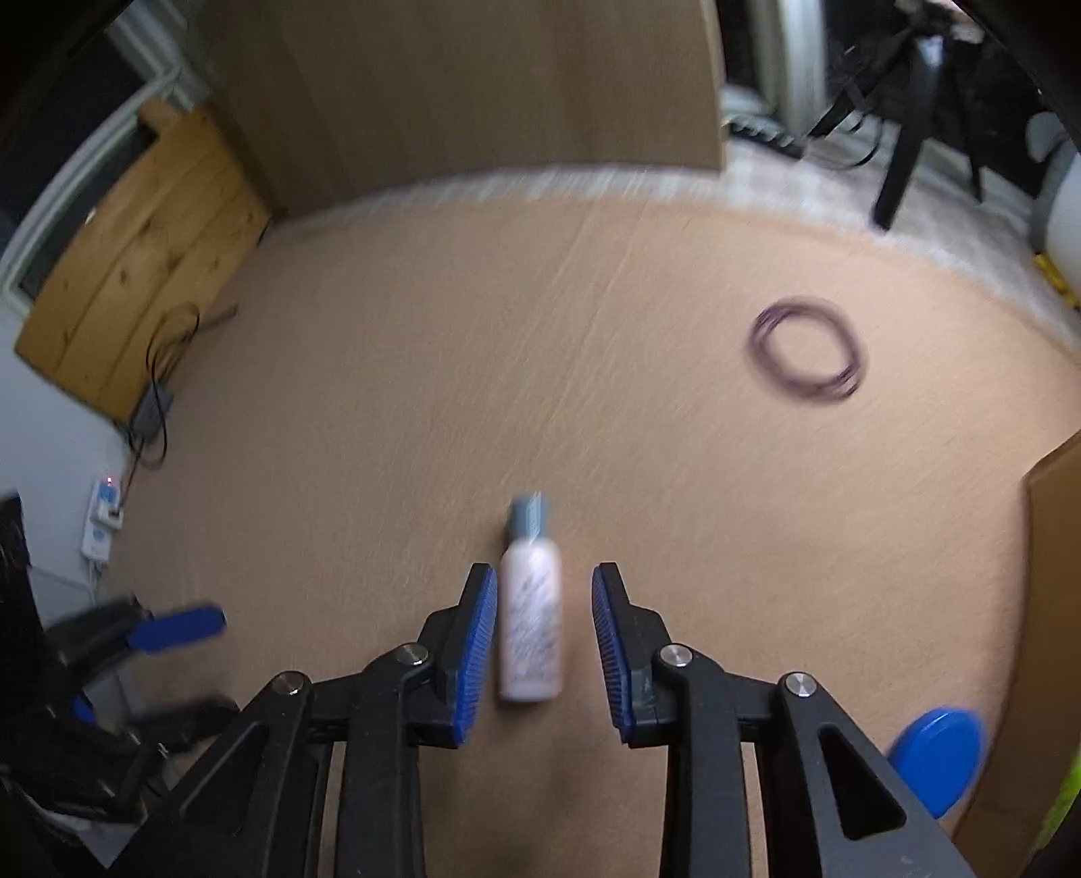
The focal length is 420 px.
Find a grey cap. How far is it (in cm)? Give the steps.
Pixel: (527, 523)
Endpoints: (527, 495), (527, 538)
Size in the image = 538 - 495 = 43 px
Real size ≈ 1.6 cm
Depth = focal length · real size / size in the image = 420 · 1.6 / 43 = 15.6 cm
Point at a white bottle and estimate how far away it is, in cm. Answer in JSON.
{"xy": [531, 577], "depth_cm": 13.7}
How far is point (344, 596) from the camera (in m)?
0.177
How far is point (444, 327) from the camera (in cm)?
22.3
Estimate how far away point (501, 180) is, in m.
0.282
